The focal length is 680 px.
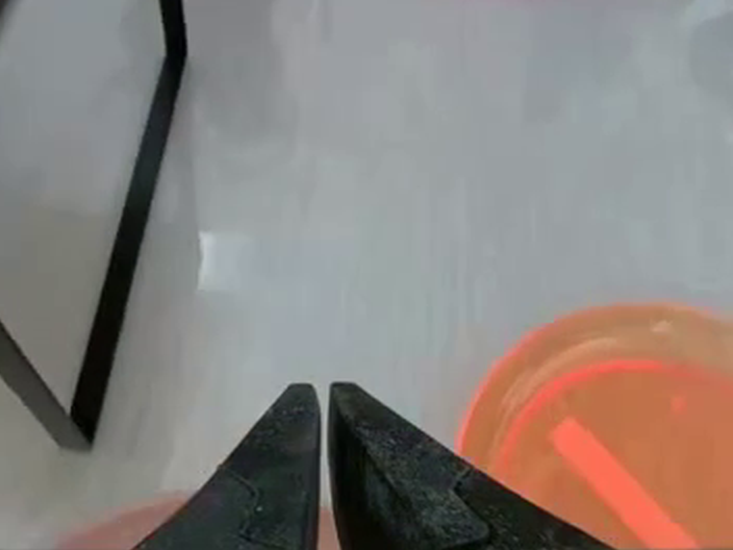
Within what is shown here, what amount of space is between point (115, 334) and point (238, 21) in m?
0.19

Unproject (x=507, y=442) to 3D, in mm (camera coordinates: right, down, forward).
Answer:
(49, 60, 250)

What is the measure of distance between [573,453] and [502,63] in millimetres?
206

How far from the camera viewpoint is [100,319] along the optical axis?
0.821 feet

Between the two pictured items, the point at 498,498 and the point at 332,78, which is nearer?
the point at 498,498

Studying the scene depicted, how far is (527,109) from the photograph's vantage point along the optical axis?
350mm

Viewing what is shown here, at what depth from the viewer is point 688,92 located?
375 mm

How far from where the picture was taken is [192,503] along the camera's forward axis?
65 mm

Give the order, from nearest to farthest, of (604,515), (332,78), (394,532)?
(394,532), (604,515), (332,78)

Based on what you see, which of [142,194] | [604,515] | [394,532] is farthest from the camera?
[142,194]

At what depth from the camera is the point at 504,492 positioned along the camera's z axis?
70mm

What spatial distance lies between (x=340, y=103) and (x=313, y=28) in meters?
0.06

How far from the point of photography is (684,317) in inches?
11.47

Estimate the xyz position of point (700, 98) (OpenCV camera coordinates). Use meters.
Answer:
(0.166, -0.088, 0.373)

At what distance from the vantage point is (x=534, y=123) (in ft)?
1.13

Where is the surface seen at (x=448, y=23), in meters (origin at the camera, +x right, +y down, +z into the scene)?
(0.042, -0.134, 0.376)

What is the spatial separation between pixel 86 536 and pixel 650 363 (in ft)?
0.71

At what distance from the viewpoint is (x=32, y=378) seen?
0.17 meters

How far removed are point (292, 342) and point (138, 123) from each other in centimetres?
13.1

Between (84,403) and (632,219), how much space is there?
24.7 cm

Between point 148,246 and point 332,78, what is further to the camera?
point 332,78

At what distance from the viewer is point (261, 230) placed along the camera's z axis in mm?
286
